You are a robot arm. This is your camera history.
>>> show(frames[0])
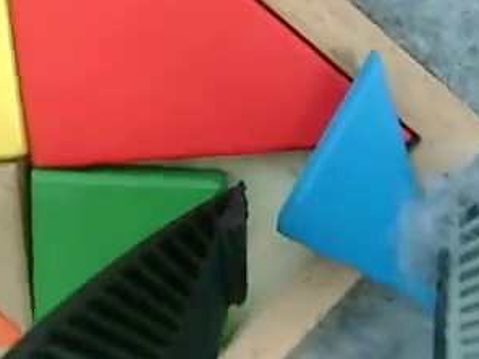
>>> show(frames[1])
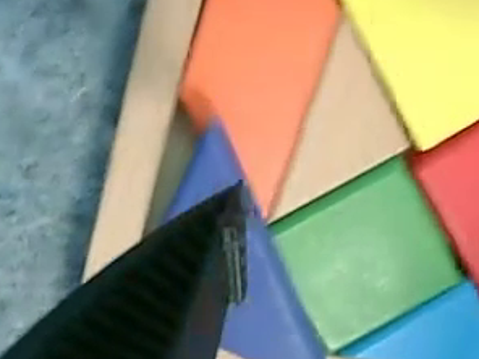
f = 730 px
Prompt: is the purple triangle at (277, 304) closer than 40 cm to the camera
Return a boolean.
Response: true

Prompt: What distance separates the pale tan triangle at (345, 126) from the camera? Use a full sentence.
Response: The depth of the pale tan triangle at (345, 126) is 15.3 cm.

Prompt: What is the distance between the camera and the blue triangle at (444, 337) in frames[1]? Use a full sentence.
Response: From where the picture was taken, the blue triangle at (444, 337) in frames[1] is about 17.4 cm away.

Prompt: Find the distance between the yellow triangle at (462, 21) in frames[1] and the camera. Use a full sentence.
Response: Measured from the camera, the yellow triangle at (462, 21) in frames[1] is 14.7 cm away.

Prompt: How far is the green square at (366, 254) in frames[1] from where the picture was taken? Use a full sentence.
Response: The z-distance from the camera to the green square at (366, 254) in frames[1] is 16.4 cm.

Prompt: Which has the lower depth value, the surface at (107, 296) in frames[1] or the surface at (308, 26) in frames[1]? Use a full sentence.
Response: Comparing the surface at (107, 296) in frames[1] with the surface at (308, 26) in frames[1], the nearer to the camera is the surface at (107, 296) in frames[1].

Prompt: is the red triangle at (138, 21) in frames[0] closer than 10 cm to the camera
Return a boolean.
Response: false

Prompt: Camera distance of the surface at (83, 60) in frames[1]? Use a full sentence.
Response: The distance between the lens and the surface at (83, 60) in frames[1] is 15.0 cm.

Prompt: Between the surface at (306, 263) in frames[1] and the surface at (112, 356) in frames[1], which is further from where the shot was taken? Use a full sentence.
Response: Looking at the surface at (112, 356) in frames[1] and the surface at (306, 263) in frames[1], the one further back is the surface at (306, 263) in frames[1].

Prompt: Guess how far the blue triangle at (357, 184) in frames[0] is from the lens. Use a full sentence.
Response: The blue triangle at (357, 184) in frames[0] appears at a camera distance of 11.7 cm.

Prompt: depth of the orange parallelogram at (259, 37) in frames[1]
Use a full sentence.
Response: The depth of the orange parallelogram at (259, 37) in frames[1] is 14.4 cm.

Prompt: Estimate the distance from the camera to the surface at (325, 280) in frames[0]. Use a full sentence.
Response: From where the picture was taken, the surface at (325, 280) in frames[0] is about 13.8 cm away.

